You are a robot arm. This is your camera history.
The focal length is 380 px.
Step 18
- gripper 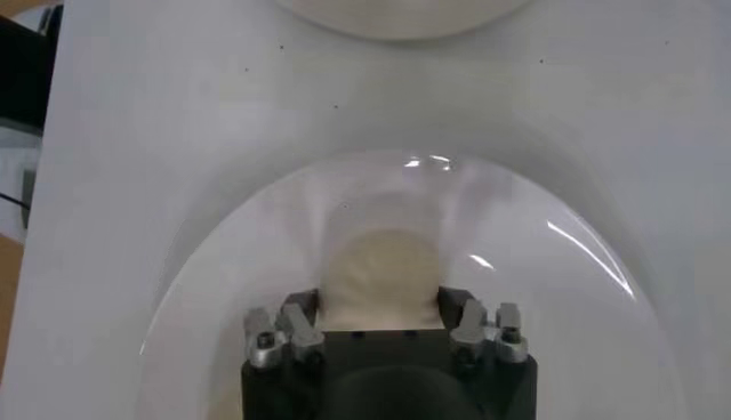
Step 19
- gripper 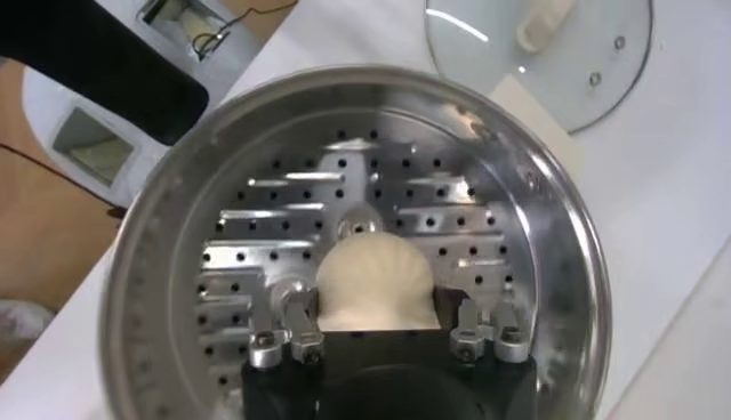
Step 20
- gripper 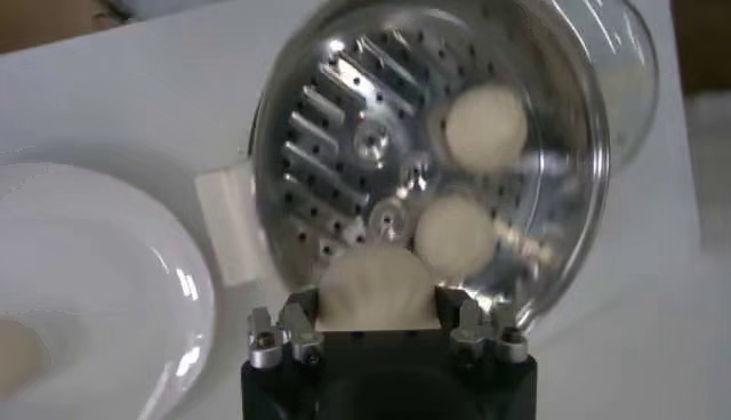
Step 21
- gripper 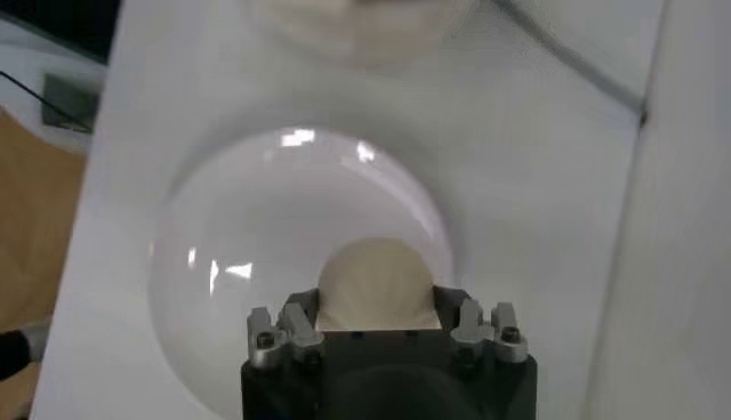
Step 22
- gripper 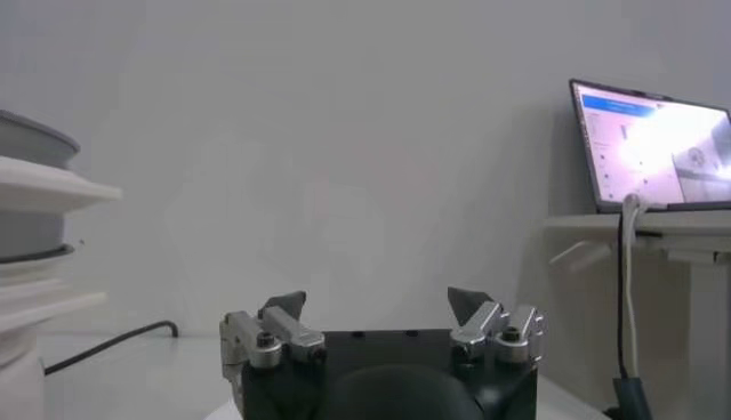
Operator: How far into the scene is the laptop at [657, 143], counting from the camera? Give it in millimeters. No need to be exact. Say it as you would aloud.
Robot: Seven hundred four millimetres
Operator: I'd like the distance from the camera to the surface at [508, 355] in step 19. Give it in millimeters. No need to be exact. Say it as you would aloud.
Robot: One hundred forty-six millimetres
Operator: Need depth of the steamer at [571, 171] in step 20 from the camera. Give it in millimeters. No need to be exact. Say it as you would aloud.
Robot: Three hundred fifty-four millimetres
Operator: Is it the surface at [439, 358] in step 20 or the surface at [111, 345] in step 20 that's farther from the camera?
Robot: The surface at [111, 345] in step 20
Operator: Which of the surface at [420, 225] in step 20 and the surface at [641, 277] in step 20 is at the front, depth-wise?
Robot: The surface at [420, 225] in step 20
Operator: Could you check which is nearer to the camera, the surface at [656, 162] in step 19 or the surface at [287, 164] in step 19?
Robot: The surface at [287, 164] in step 19
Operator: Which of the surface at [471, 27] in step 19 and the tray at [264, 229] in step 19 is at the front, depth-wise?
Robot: The tray at [264, 229] in step 19
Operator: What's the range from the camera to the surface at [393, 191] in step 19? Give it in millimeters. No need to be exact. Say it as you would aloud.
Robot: Two hundred ninety-seven millimetres
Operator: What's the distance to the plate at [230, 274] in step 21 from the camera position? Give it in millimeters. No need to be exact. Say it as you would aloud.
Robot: Four hundred two millimetres
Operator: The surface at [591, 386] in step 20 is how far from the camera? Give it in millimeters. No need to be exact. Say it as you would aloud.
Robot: Six hundred fifty-three millimetres
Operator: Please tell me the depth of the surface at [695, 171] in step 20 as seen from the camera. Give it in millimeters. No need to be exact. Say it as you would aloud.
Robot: Six hundred seventy-eight millimetres
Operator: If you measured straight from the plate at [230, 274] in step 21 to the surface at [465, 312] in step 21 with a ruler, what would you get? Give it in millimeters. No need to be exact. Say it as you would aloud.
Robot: Two hundred ninety-three millimetres
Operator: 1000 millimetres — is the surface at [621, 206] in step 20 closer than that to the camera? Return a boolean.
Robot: True
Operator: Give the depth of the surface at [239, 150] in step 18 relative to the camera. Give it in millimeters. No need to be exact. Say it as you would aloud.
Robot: Two hundred sixty millimetres
